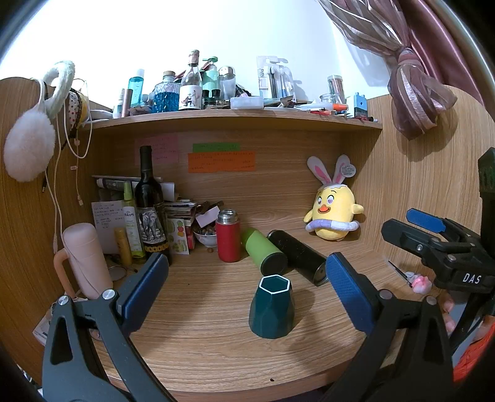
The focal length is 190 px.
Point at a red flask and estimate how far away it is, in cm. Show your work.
Position in the image: (228, 236)
Edges: (216, 236), (240, 235)
Span in pixels = √((240 - 216)² + (236 - 235)²) = 24 px
Physical span ≈ 6.0 cm
Distance = focal length × physical span / span in pixels = 190 × 6.0 / 24 = 47.5 cm
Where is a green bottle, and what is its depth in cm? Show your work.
Position in the image: (263, 250)
Edges: (252, 260), (273, 244)
Span in pixels = √((273 - 252)² + (260 - 244)²) = 26 px
Physical span ≈ 6.1 cm
Distance = focal length × physical span / span in pixels = 190 × 6.1 / 26 = 44.6 cm
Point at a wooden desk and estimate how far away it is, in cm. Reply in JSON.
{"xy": [201, 340], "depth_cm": 23.0}
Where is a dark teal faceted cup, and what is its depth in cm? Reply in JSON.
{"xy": [271, 307], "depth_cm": 22.9}
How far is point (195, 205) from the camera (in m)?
0.507
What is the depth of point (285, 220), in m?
0.665
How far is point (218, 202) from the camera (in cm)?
56.3
